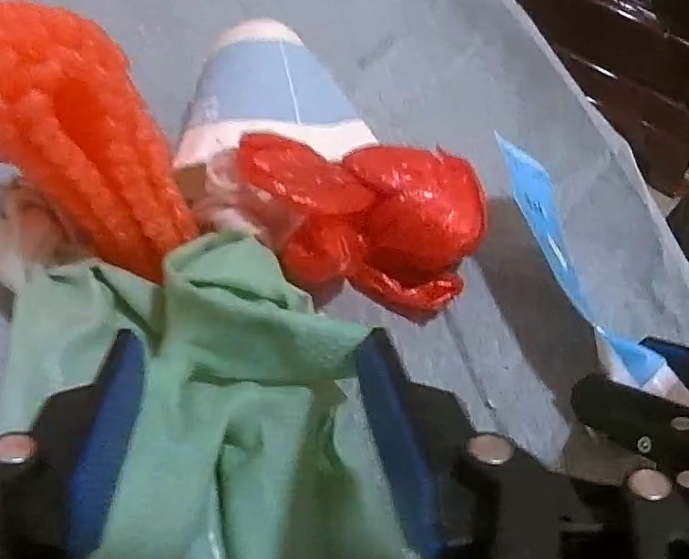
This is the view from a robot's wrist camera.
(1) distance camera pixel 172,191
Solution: Somewhere near 0.154 m.
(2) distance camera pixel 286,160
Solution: Somewhere near 0.173 m.
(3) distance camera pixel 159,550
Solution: Somewhere near 0.102 m.
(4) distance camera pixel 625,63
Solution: Somewhere near 1.096 m.
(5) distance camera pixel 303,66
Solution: Somewhere near 0.224 m.
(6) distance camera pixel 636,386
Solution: Somewhere near 0.166 m.
